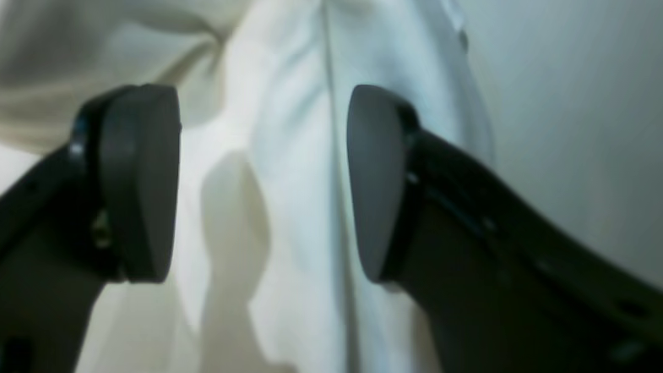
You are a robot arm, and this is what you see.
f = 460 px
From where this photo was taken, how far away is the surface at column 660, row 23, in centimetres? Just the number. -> 16.9
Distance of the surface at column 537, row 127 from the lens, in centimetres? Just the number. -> 16.9
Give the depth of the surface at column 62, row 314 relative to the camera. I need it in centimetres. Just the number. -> 7.6
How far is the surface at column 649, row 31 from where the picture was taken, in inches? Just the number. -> 6.7
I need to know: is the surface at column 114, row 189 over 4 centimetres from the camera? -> Yes
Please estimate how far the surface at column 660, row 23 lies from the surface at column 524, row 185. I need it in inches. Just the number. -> 3.0
